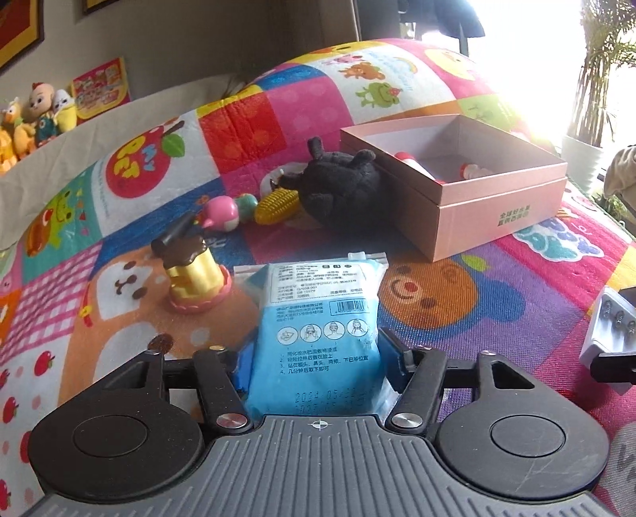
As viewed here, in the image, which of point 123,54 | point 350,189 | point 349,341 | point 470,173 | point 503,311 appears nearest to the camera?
point 349,341

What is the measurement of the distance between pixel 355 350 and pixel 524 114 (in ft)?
1.996

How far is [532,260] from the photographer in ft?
0.707

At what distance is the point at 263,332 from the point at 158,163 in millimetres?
347

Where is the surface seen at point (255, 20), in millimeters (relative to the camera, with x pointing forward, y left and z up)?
(872, 253, 957)

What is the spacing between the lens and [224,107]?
1.185ft

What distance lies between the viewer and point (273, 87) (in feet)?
1.223

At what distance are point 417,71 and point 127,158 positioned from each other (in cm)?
48.7

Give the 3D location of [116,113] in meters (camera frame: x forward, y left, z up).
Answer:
(0.742, 0.684, 0.498)

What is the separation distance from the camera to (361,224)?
24.9 cm

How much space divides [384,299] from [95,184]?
43.7 cm

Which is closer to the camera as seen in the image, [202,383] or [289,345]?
[202,383]

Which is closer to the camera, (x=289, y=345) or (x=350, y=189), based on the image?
(x=289, y=345)

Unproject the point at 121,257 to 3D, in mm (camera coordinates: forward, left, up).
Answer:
(302, 239, 5)

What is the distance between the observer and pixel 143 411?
58 millimetres

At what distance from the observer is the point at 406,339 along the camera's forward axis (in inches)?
6.97

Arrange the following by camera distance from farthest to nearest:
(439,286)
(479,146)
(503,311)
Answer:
(479,146), (439,286), (503,311)

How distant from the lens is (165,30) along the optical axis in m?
0.773

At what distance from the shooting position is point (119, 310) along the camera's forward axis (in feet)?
0.742

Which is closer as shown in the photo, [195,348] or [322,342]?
[322,342]

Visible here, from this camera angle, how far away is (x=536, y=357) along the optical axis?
144 millimetres

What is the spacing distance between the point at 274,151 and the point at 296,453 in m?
0.382

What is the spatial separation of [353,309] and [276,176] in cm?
29.3
